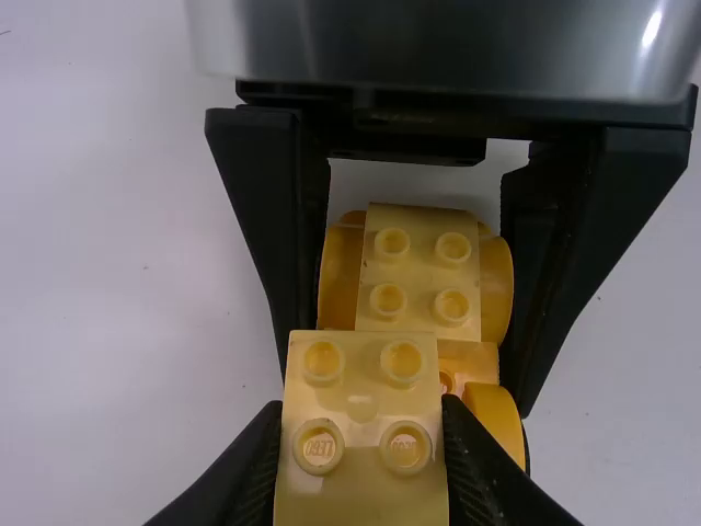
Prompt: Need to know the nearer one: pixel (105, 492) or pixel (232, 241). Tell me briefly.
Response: The closer one is pixel (105, 492).

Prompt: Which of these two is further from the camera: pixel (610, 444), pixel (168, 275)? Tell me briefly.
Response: My answer is pixel (168, 275).

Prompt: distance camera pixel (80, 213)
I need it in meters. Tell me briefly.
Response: 0.165 m or so.

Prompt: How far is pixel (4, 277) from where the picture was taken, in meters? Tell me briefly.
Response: About 0.153 m.

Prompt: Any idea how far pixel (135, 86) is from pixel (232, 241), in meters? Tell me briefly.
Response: The distance is about 0.098 m.

